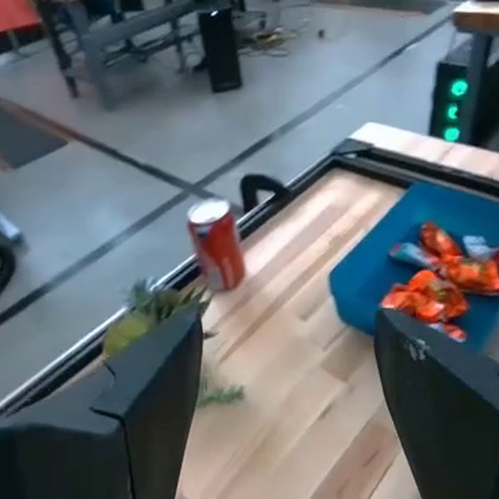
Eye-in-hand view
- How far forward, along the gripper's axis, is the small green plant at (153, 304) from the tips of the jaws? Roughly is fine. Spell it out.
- Thirty-six centimetres
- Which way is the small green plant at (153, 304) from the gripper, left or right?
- Left
